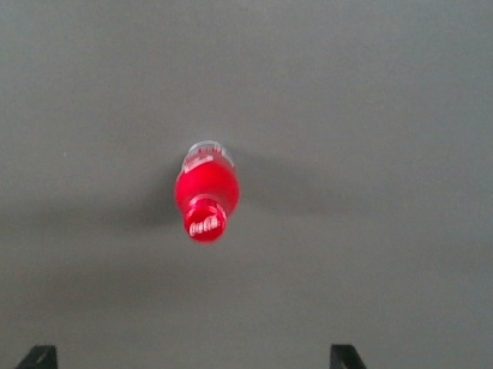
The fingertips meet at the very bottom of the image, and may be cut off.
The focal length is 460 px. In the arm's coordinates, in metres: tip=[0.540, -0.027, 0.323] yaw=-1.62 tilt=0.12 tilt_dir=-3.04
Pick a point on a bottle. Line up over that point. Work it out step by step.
Bottle: pixel (208, 185)
Spot straight below the gripper: (199, 224)
Error right in the picture: about 0.005 m
Error up in the picture: about 0.016 m
Picture right, in the arm's axes = (cos(yaw), sin(yaw)) = (cos(-1.62), sin(-1.62)) = (-0.049, -0.999)
Picture up, in the arm's axes = (-sin(yaw), cos(yaw)) = (0.999, -0.049)
Move = error right * picture right + error up * picture up = 0.005 * (-0.049, -0.999) + 0.016 * (0.999, -0.049) = (0.016, -0.006) m
Target = tip + move = (0.540, -0.027) + (0.016, -0.006) = (0.556, -0.033) m
Distance to move = sqrt(0.016^2 + (-0.006)^2) = 0.017 m
Lined up to begin with (within 0.02 m)? 0.017 < 0.02, so yes
